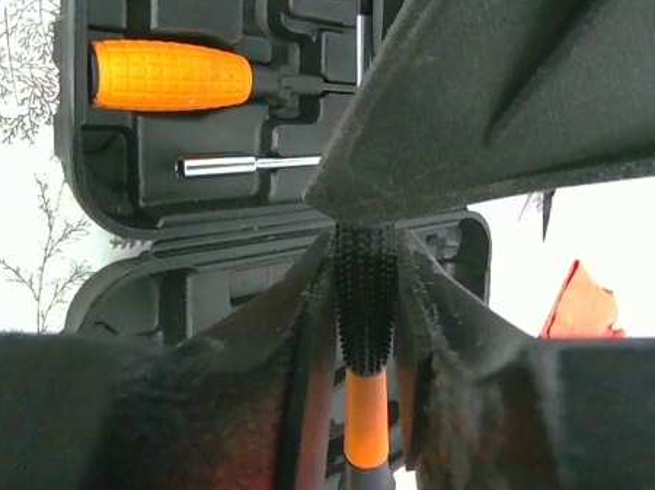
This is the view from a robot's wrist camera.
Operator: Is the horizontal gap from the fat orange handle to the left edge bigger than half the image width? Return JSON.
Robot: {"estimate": "no"}
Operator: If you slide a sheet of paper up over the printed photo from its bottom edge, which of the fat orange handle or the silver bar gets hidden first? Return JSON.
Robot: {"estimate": "the silver bar"}
